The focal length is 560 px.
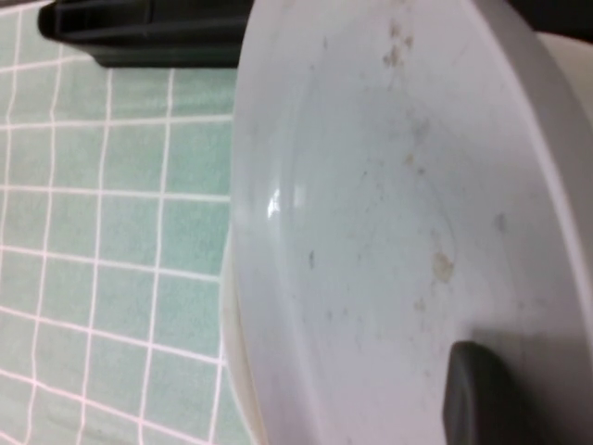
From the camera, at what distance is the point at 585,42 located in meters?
0.190

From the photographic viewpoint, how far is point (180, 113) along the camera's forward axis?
0.310m

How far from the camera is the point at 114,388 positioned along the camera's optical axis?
32.7cm

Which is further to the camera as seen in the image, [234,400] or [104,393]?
[104,393]

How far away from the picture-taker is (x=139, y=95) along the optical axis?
0.326 m

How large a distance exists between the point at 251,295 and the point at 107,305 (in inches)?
5.57

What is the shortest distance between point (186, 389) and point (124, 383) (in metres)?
0.047

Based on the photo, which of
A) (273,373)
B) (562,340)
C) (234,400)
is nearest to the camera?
(562,340)

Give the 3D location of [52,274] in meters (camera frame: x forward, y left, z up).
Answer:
(0.361, 0.151, -0.029)

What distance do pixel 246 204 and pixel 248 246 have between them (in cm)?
1.7

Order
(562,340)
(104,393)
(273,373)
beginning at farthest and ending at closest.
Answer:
(104,393), (273,373), (562,340)

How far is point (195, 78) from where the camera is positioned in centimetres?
30.5

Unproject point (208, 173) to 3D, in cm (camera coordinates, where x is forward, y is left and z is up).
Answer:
(29.7, 4.3, 3.0)

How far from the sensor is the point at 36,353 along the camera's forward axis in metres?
0.366

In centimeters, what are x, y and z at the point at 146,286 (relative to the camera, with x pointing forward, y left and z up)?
(31.7, 8.0, -3.2)

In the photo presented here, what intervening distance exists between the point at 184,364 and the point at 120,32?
0.584 feet

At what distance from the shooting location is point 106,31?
29.8 cm

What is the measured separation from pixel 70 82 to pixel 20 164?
0.230ft

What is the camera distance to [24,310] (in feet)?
1.230

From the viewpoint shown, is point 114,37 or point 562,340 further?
point 114,37

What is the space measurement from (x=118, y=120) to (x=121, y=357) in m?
0.139

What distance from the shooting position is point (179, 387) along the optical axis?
30.1 centimetres

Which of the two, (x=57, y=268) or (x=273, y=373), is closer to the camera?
(x=273, y=373)
